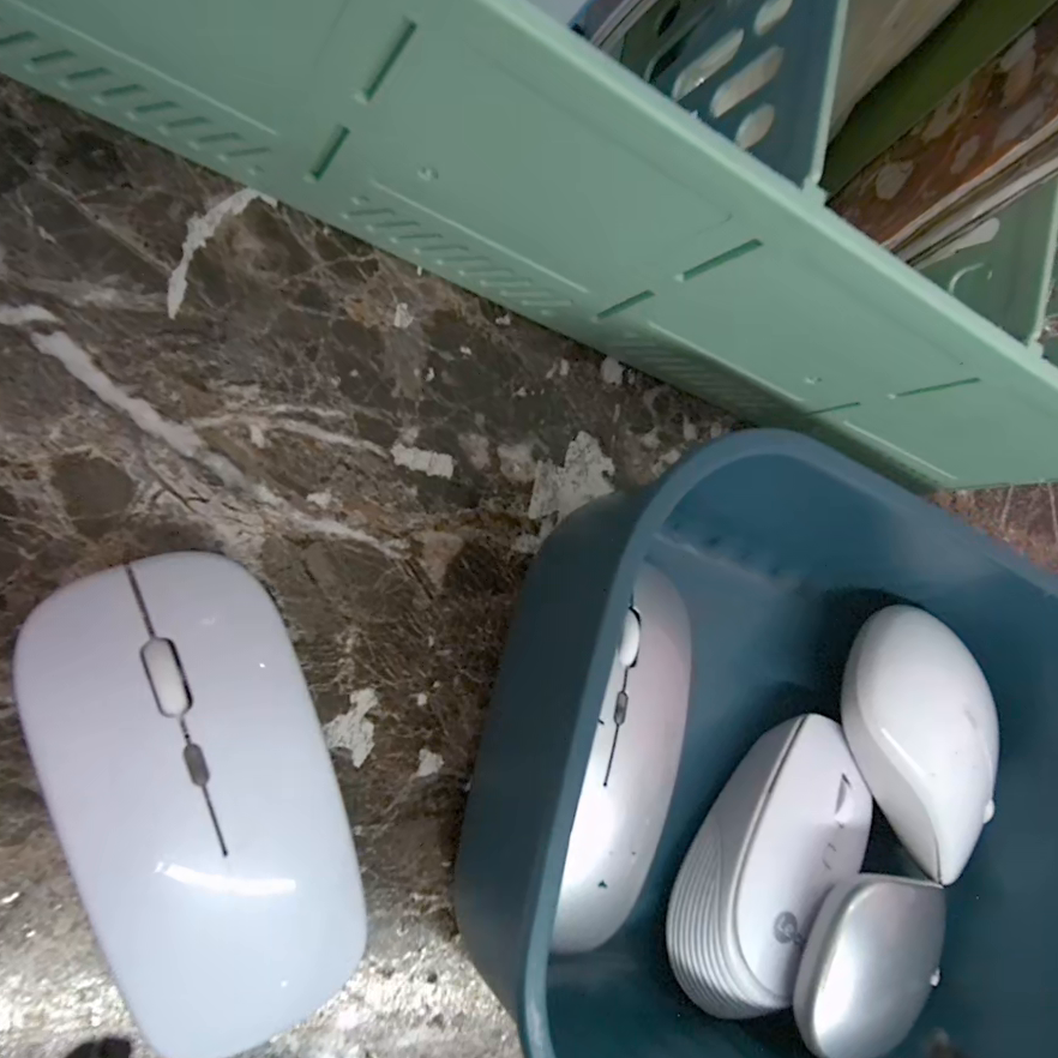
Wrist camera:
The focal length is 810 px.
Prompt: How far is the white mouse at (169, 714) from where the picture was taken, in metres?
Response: 0.169 metres.

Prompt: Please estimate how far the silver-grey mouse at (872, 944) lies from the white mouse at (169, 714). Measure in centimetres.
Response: 21.1 centimetres.

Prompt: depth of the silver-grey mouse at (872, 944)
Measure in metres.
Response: 0.246 metres.

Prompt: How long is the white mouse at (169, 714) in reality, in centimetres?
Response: 10.7 centimetres.

